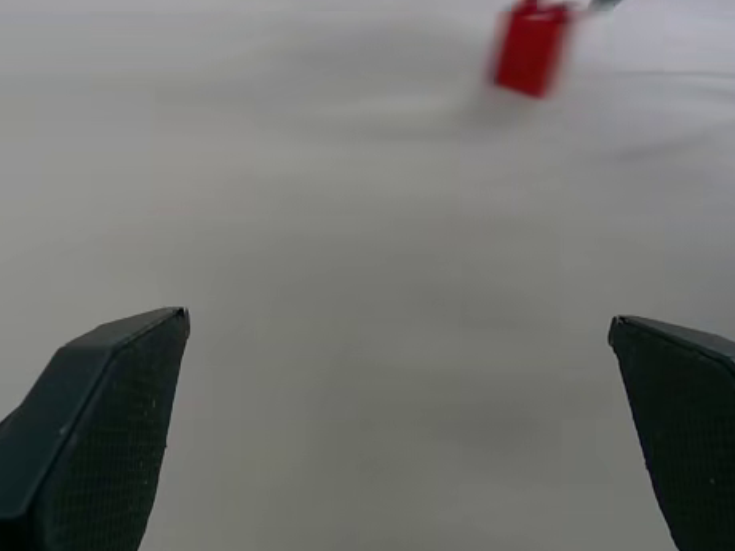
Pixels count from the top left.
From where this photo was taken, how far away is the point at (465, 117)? 29.1 cm
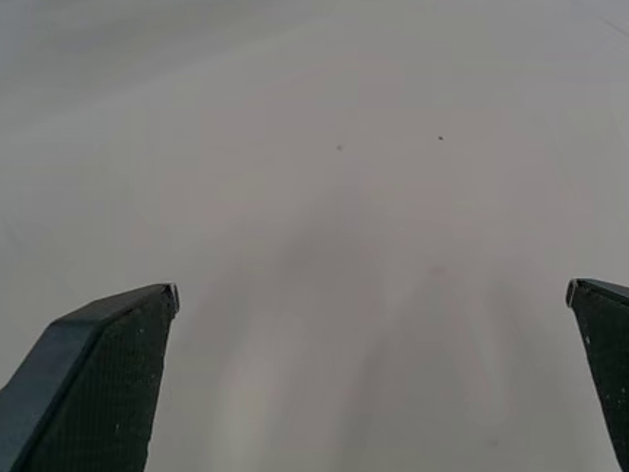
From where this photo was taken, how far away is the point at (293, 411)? 14.4 cm
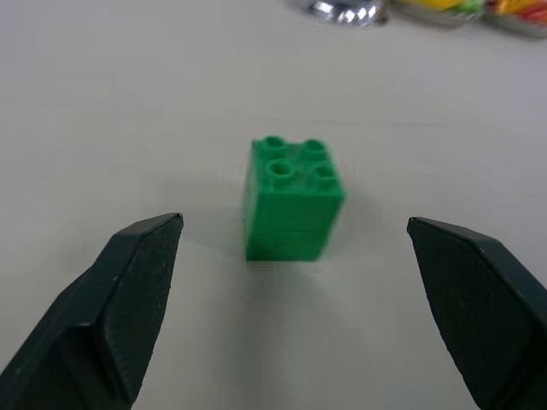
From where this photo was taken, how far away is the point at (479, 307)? 6.9 cm
